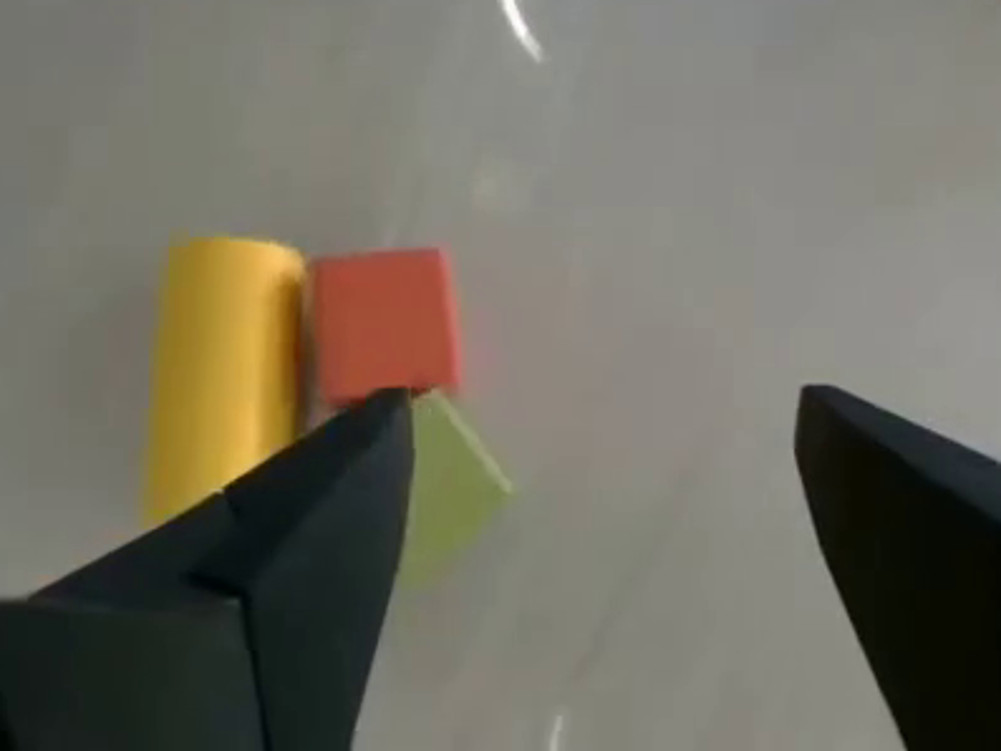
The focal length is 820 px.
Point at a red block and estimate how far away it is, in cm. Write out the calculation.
Pixel: (381, 321)
Endpoints: (311, 334), (456, 317)
Apparent size = √((456 − 311)² + (334 − 317)²) = 146 px
Real size ≈ 2.9 cm
Depth = focal length × real size / apparent size = 820 × 2.9 / 146 = 16.3 cm
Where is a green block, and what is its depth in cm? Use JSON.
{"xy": [455, 475], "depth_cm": 16.1}
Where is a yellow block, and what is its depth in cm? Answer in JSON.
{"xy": [225, 379], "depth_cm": 16.0}
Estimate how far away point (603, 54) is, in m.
0.220
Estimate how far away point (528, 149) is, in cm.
21.1
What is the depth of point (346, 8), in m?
0.211
